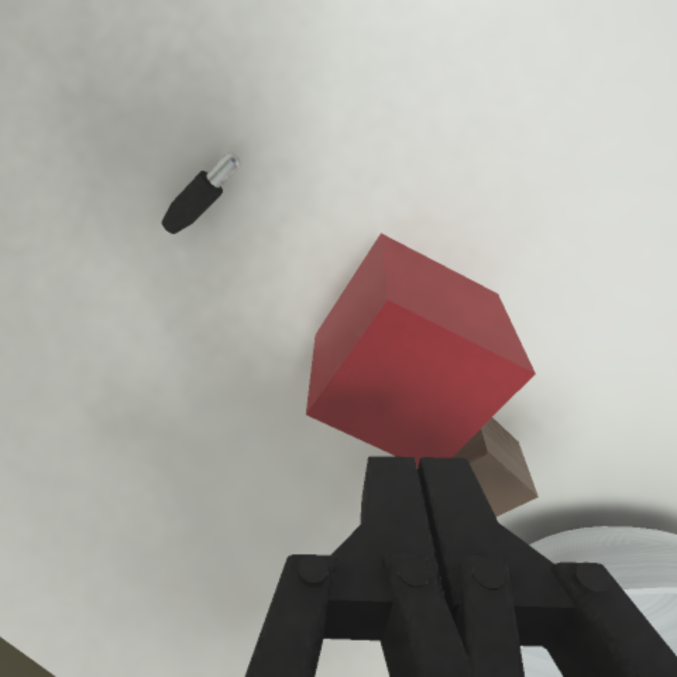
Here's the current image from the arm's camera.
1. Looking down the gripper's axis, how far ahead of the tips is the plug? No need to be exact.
Looks like 3 in.
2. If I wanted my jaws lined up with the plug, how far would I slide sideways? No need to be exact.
About 2 in to the left, I think.
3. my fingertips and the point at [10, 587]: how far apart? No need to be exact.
Looks like 12 in.
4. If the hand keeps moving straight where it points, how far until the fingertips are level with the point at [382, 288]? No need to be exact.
About 2 in, forward only.
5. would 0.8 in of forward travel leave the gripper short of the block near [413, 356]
yes
